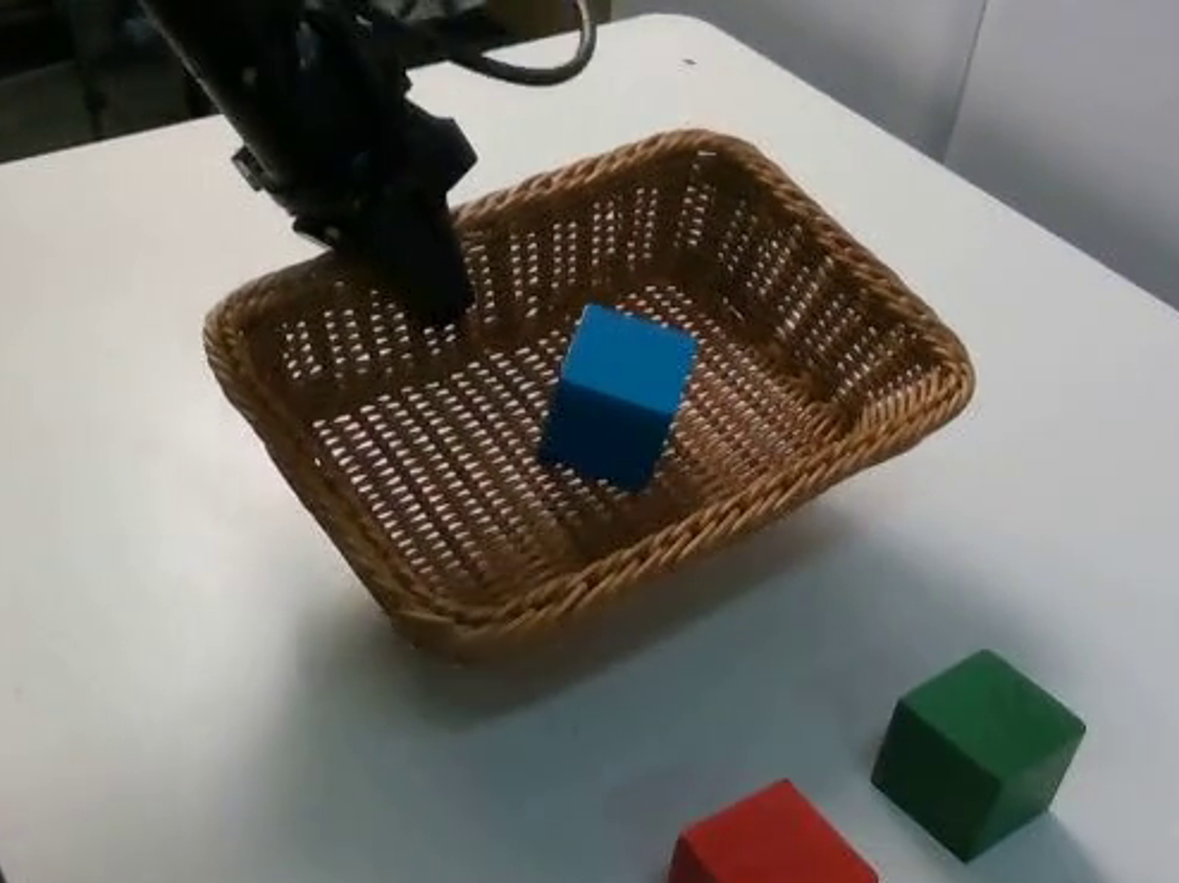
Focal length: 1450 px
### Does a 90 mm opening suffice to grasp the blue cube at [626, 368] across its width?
yep

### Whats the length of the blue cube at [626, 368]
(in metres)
0.071 m

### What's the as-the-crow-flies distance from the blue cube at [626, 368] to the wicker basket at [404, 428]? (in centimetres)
10.6 cm

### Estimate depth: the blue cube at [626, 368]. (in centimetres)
60.8 cm

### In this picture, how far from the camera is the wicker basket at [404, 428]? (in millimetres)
653 mm

